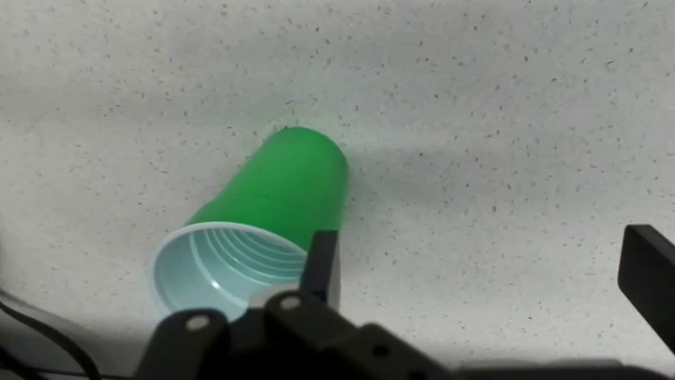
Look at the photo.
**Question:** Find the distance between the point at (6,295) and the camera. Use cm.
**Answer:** 49

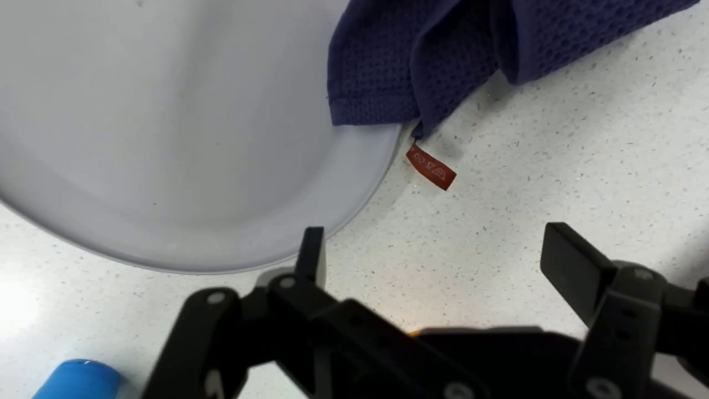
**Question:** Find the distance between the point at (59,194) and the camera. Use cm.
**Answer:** 26

